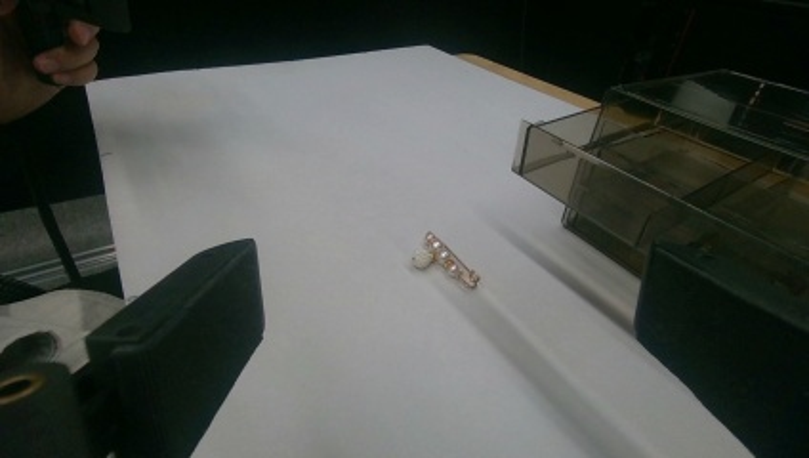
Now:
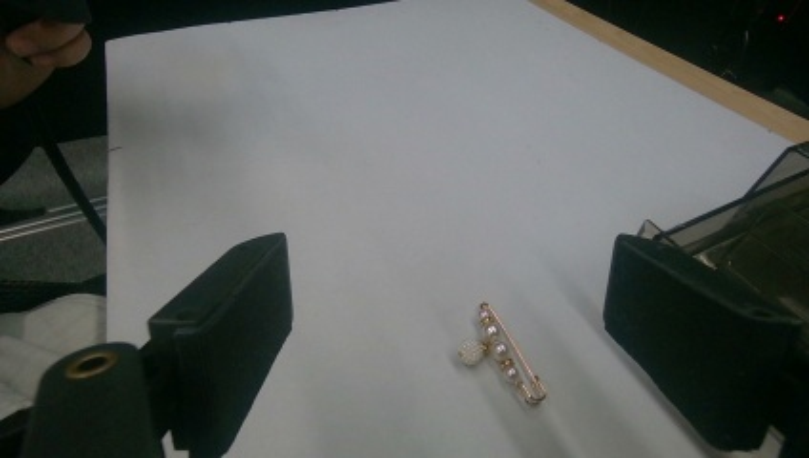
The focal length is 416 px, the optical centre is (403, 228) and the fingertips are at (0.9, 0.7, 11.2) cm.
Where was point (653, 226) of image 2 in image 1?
[525, 122]
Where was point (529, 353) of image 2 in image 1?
[465, 258]
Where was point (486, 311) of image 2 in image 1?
[431, 235]
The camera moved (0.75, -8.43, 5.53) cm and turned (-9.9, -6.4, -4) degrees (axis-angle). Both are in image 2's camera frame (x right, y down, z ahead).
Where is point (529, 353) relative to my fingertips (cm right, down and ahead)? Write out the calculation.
In image 1: (465, 258)
Lens distortion: small
Without the rotation = (465, 258) rotated by (9.9, 6.4, 4) degrees = (514, 192)
Shift in y = 192 - 353 = -161 px
Pixels from centre = 192 - 228 = -36 px
Depth = (focal length · move down - pixels from centre · move ahead) / shift = (416 · (-8.43) - (-36) · 5.53) / (-161) = (-3506.88 - (-199.08)) / (-161) = -3307.8 / (-161) = 20.5 cm
Right of the camera = (x - centre x) · depth / focal length = (529 - 403) · 20.5 / 416 = 6.2 cm
Down from the camera = (y - centre y) · depth / focal length = (353 - 228) · 20.5 / 416 = 6.2 cm
From the fingertips = (right, down, depth) - fingertips = (6.2, 6.2, 20.5) - (0.9, 0.7, 11.2) = (5.3, 5.5, 9.3) cm
Between the fingers? no
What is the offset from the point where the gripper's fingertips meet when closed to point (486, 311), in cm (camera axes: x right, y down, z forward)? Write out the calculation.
In image 1: (431, 235)
Lens distortion: small
Without the rotation = (431, 235) rotated by (9.9, 6.4, 4) degrees = (481, 166)
Shift in y = 166 - 311 = -145 px
Pixels from centre = 166 - 228 = -62 px
Depth = (focal length · move down - pixels from centre · move ahead) / shift = (416 · (-8.43) - (-62) · 5.53) / (-145) = (-3506.88 - (-342.86)) / (-145) = -3164.02 / (-145) = 21.8 cm
Right of the camera = (x - centre x) · depth / focal length = (486 - 403) · 21.8 / 416 = 4.3 cm
Down from the camera = (y - centre y) · depth / focal length = (311 - 228) · 21.8 / 416 = 4.3 cm
From the fingertips = (right, down, depth) - fingertips = (4.3, 4.3, 21.8) - (0.9, 0.7, 11.2) = (3.4, 3.6, 10.6) cm
Between the fingers? no
